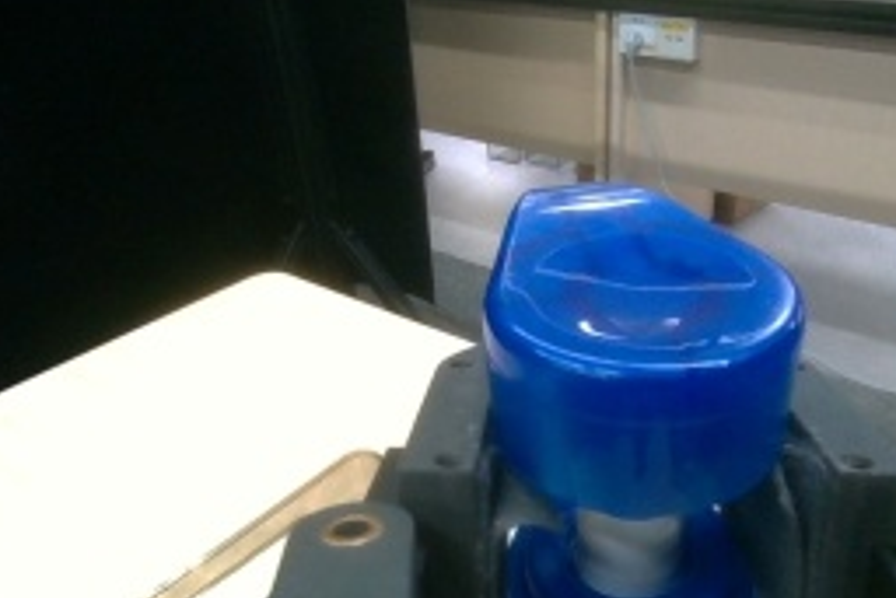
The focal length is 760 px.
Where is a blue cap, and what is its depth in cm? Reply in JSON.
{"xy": [656, 428], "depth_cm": 7.3}
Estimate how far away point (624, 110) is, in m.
1.648
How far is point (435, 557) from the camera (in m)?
0.077
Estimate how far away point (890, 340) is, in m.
1.682
